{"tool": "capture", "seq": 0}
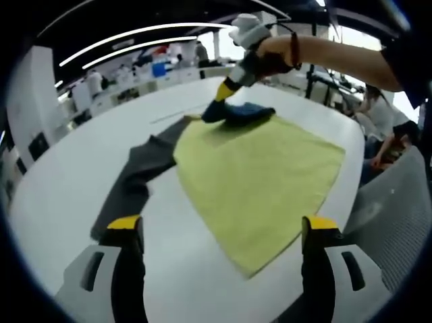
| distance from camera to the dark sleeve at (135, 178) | 22.6 cm |
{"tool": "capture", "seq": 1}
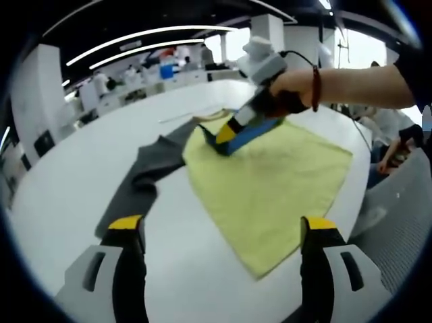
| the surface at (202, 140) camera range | 33.5 cm |
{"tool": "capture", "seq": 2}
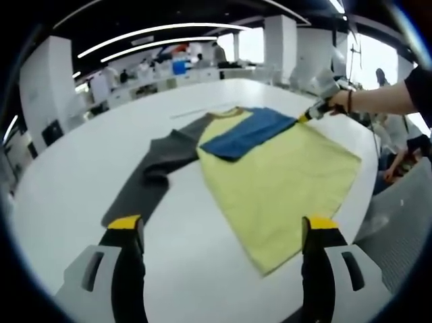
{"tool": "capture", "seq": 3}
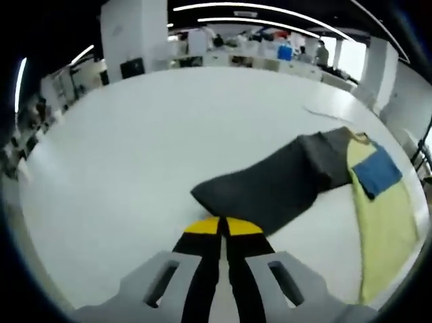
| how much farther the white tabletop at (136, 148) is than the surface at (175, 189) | 6.0 cm |
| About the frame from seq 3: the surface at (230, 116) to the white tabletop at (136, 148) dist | 21.7 cm |
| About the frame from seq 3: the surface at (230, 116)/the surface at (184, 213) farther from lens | the surface at (230, 116) |
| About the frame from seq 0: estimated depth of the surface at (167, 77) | 190.8 cm |
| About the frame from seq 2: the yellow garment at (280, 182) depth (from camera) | 22.5 cm |
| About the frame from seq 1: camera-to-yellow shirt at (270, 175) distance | 24.1 cm |
